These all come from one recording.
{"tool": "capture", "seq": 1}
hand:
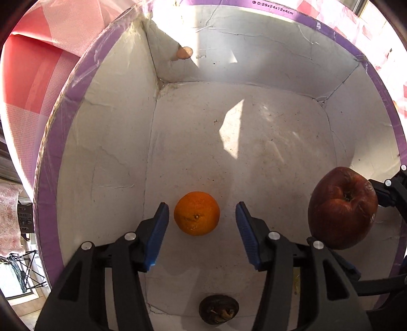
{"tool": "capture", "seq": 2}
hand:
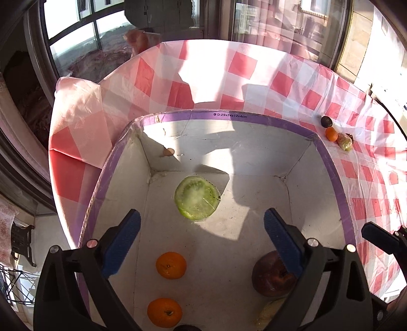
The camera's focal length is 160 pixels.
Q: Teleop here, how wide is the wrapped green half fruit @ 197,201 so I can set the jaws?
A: roughly 61 mm
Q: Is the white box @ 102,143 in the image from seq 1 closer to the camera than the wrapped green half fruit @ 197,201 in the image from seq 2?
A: yes
